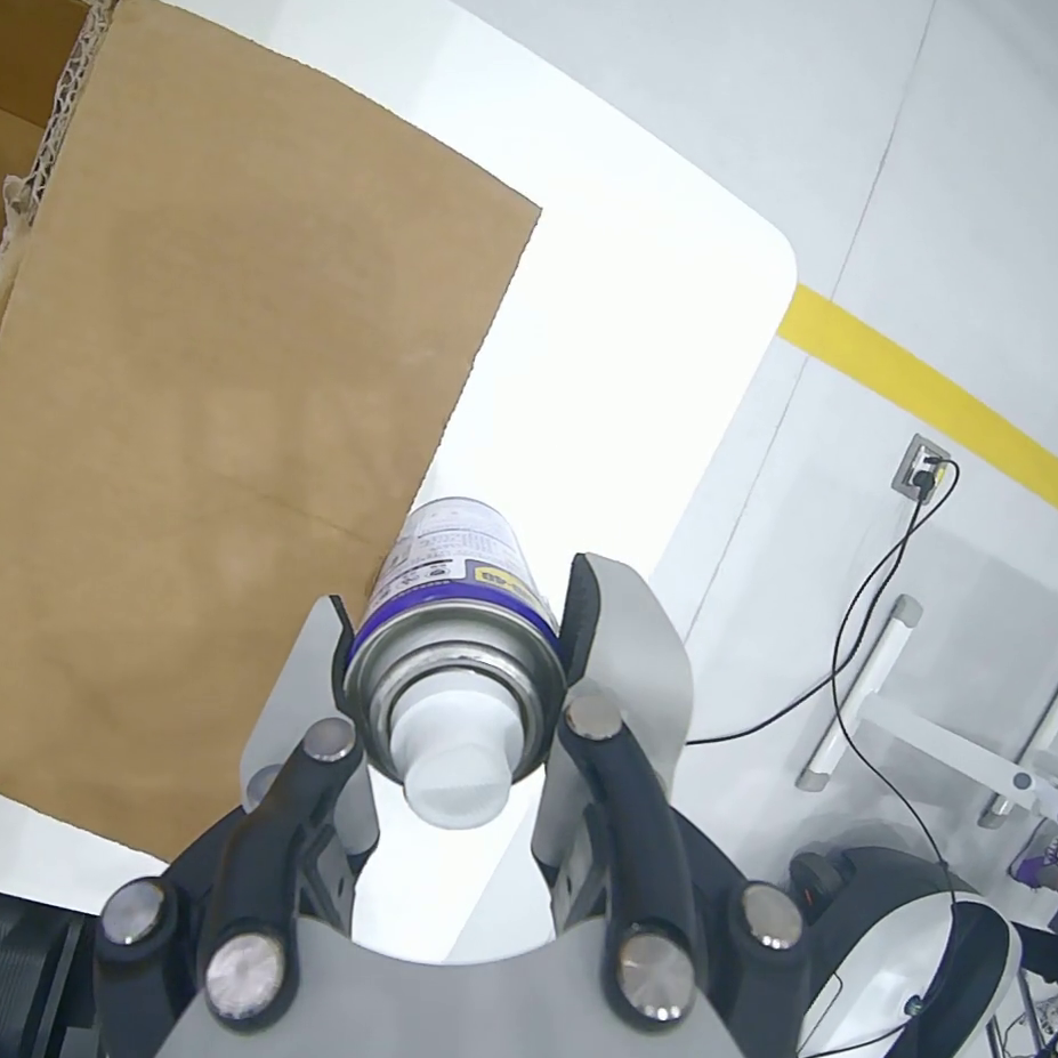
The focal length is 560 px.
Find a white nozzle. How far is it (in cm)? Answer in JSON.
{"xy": [454, 727], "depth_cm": 9.1}
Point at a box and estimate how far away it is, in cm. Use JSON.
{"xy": [247, 284], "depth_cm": 15.3}
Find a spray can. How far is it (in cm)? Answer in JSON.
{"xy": [454, 673], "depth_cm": 9.7}
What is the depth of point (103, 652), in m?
0.18
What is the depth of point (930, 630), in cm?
125.3
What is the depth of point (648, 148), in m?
0.31
